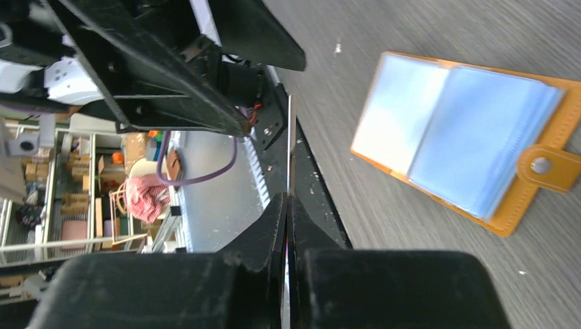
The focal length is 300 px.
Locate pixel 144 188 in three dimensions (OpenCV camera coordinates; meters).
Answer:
(-0.787, 0.120, 1.576)

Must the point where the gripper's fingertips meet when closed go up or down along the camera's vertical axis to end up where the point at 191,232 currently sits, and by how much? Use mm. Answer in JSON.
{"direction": "down", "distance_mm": 144}

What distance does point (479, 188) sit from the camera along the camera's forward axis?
0.203m

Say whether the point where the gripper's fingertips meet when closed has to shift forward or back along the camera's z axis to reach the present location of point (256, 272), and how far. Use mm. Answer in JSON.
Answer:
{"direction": "back", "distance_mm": 107}

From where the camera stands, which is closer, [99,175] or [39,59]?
[39,59]

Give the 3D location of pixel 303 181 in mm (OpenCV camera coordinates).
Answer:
(14, 21, 377)

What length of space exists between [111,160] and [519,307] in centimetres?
431.3

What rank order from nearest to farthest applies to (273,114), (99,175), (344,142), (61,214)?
(344,142) → (273,114) → (61,214) → (99,175)

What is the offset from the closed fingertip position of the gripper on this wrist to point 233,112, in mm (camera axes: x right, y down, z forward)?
(-29, -45, 11)

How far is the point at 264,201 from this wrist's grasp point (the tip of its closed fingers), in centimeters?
30.1

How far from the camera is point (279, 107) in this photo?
1.367ft

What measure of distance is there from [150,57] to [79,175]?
4.306 meters

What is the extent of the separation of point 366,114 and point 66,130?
14.404 feet

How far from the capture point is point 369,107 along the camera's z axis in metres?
0.278

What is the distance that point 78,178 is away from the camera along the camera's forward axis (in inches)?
142.08

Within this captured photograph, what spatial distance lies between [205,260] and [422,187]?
23.2 cm

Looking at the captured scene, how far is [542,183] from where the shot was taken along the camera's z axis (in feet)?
0.526

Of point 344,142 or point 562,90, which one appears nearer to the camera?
point 562,90

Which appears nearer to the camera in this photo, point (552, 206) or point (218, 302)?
point (218, 302)

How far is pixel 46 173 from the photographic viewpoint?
347.4cm

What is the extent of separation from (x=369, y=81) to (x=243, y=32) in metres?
0.147

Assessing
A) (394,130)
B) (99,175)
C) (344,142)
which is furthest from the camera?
(99,175)

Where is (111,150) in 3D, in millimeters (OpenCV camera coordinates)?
(-2320, -195, 3772)

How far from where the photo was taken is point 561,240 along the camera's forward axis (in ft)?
0.578

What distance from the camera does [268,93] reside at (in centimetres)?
43.8

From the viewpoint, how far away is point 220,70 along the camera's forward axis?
0.411m

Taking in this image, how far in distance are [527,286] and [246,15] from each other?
0.253 metres
